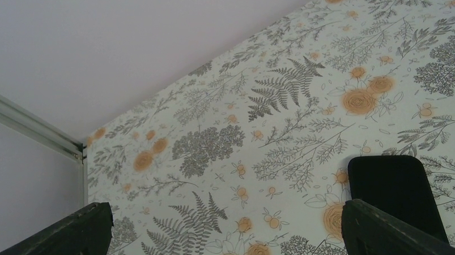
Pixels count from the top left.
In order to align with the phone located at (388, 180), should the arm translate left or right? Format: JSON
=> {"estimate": "right"}
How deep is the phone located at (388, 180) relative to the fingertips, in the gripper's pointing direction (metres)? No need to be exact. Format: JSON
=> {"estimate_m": 0.15}
